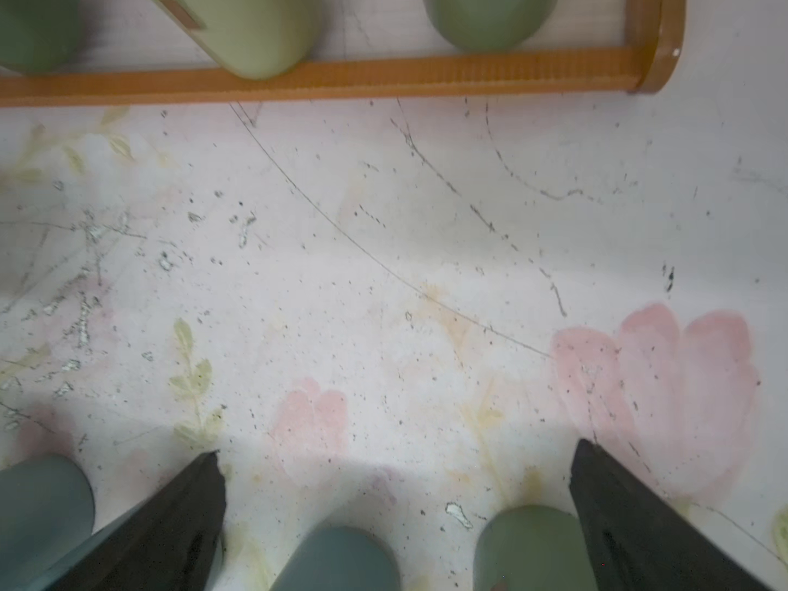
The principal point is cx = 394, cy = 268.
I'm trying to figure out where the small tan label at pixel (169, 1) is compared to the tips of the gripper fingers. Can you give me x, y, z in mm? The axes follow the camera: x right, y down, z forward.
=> -103, -160, 70
